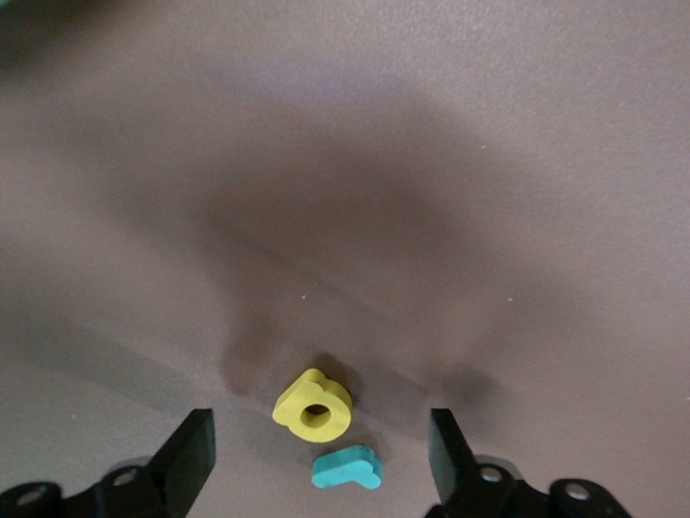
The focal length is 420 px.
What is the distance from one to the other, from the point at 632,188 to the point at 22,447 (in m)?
0.24

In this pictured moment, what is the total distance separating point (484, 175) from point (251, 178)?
0.220 feet

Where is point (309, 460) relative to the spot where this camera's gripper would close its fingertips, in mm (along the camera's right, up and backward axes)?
(-5, -16, -2)

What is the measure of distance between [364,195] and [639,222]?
8.1cm

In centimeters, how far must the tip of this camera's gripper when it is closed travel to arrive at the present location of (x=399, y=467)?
3.6

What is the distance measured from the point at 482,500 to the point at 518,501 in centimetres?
1.1

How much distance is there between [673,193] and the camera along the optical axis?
11.8cm

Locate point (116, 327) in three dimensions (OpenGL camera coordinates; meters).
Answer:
(-0.081, -0.022, -0.144)

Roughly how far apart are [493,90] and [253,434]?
0.14 m

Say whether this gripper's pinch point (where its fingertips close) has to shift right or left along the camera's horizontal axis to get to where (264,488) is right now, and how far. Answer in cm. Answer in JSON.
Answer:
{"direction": "left", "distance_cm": 2.5}

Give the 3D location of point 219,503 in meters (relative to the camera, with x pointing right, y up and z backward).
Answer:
(-0.056, -0.103, -0.179)

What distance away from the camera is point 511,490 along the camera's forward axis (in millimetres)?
102

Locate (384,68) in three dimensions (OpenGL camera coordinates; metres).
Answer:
(0.009, 0.051, -0.109)

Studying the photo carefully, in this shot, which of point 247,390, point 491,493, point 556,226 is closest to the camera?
point 491,493

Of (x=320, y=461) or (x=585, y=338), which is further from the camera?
(x=320, y=461)

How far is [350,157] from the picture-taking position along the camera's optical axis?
11.8 cm

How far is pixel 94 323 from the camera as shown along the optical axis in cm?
14.4

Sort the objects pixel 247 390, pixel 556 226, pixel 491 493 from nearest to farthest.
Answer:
pixel 491 493, pixel 556 226, pixel 247 390

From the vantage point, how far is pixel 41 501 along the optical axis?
0.318 ft

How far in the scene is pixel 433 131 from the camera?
0.11 metres

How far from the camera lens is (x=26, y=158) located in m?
0.12

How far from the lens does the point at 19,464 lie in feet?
0.57

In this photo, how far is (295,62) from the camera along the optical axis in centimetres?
10.9

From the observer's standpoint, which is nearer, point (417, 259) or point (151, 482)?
point (151, 482)

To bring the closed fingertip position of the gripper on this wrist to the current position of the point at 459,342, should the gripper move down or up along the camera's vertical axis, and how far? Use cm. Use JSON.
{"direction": "up", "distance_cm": 3.6}

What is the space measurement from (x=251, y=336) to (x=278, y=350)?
10 millimetres

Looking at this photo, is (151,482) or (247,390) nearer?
(151,482)
